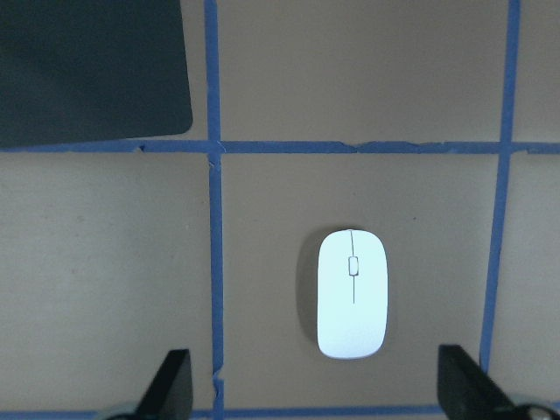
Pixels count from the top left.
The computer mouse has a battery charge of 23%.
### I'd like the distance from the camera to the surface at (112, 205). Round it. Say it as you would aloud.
Thirty-three centimetres

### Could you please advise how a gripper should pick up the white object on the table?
Grip it gently by its two long sides and lift it straight up.

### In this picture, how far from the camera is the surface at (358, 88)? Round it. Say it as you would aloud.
Thirty-two centimetres

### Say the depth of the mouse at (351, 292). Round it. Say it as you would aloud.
Thirty-three centimetres

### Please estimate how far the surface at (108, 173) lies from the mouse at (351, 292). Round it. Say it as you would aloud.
Twenty-two centimetres

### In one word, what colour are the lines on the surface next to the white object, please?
Blue

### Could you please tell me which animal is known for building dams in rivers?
The beaver

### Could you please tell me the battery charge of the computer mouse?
The computer mouse has a battery charge of 23%.

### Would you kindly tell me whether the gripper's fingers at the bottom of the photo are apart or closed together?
They are apart

